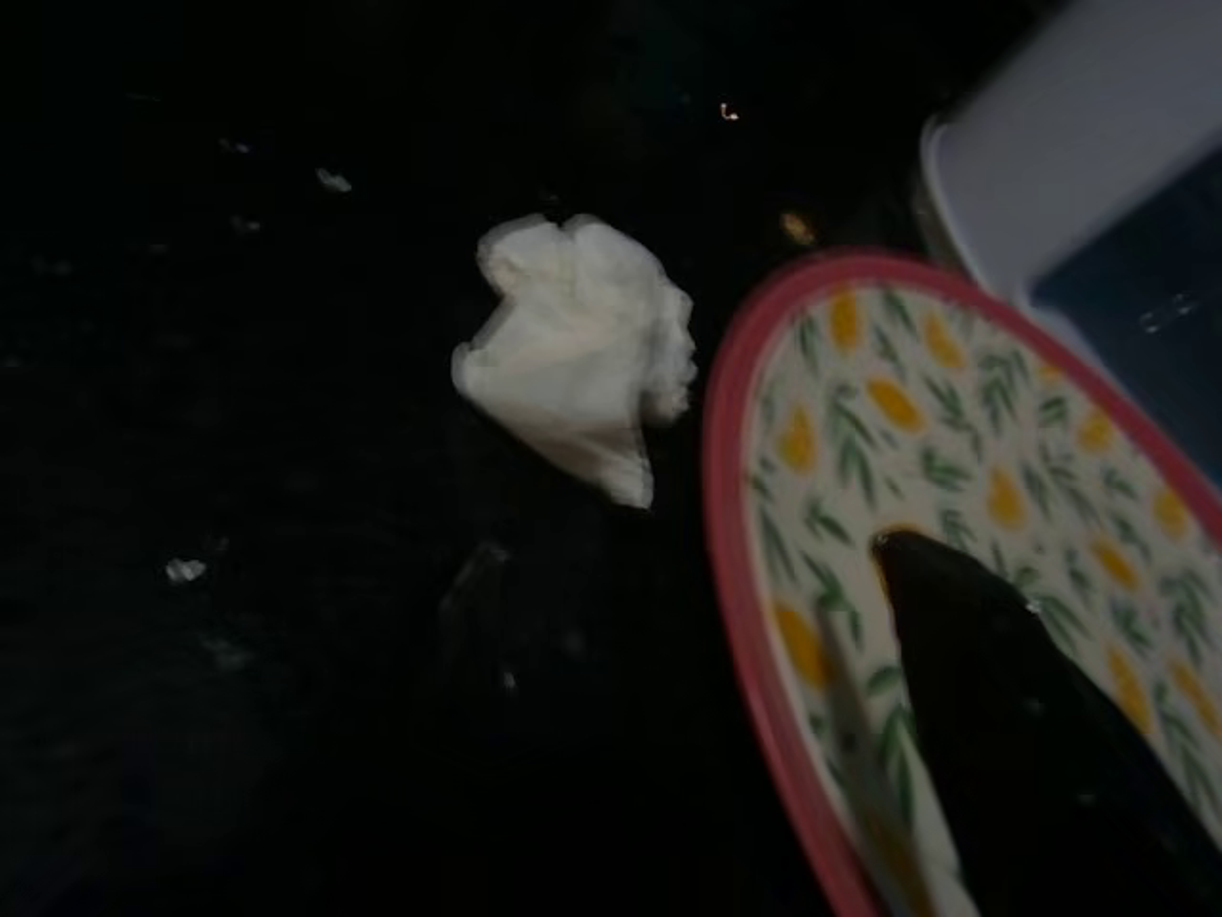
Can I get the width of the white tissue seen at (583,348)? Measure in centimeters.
The true width of the white tissue seen at (583,348) is 4.3 centimeters.
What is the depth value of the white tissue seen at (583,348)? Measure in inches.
From the viewpoint of this photo, the white tissue seen at (583,348) is 5.9 inches away.
